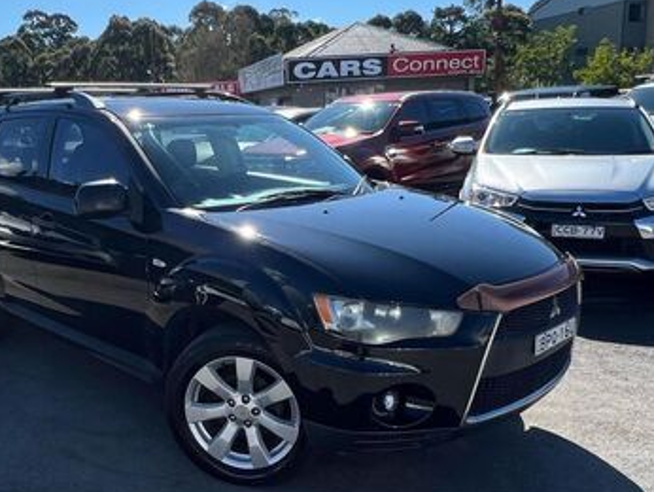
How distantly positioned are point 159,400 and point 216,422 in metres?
0.96

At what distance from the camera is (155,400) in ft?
13.9

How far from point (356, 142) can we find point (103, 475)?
7.75 m

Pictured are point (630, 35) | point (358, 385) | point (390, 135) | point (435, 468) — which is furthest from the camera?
point (630, 35)

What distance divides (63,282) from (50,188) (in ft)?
2.04

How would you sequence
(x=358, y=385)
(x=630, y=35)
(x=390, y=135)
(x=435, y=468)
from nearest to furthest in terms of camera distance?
(x=358, y=385)
(x=435, y=468)
(x=390, y=135)
(x=630, y=35)

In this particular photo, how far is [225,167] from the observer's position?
159 inches

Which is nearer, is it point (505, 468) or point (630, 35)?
point (505, 468)

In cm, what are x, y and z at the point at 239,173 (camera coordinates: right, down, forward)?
(-51, -42, 404)

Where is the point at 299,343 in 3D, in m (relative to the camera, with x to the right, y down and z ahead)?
(-0.12, 0.41, 3.00)

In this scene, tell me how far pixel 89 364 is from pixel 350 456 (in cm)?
211

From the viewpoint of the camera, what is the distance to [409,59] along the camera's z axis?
1134 inches

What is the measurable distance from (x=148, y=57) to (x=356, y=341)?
156 feet

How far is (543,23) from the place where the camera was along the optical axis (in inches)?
2277

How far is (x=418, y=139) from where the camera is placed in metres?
10.8

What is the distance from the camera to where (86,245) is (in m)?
3.89

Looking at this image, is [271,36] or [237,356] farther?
[271,36]

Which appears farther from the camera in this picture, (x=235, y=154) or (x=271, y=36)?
(x=271, y=36)

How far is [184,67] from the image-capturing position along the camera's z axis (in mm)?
49783

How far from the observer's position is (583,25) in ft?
174

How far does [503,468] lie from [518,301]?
94 centimetres

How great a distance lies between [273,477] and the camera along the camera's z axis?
3271 mm

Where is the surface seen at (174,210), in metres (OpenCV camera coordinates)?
(-0.77, -0.18, 3.52)
